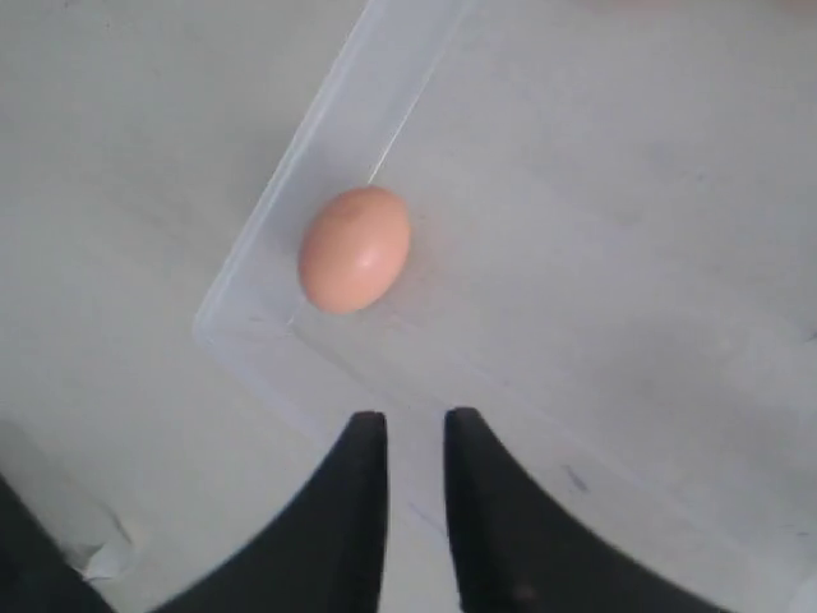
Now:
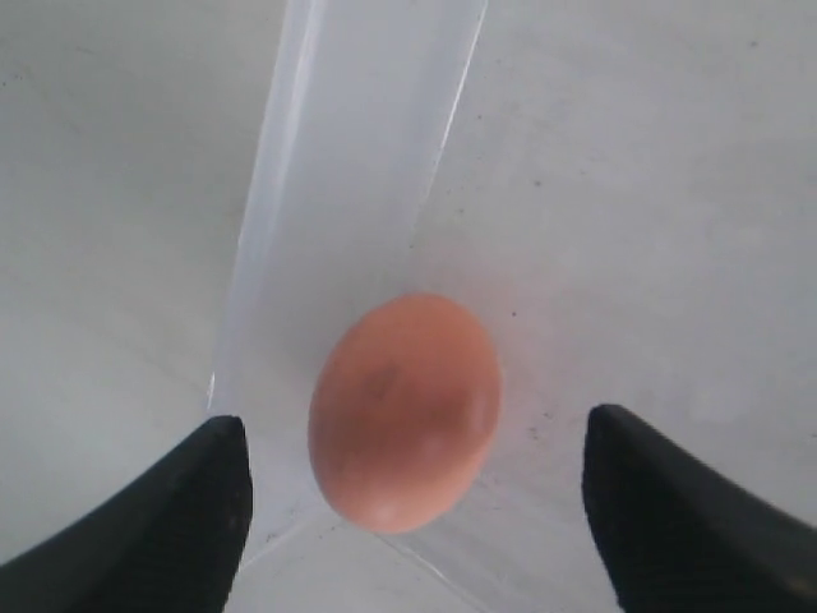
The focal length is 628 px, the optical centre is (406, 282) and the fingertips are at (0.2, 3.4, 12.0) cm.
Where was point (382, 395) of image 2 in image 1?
[350, 221]
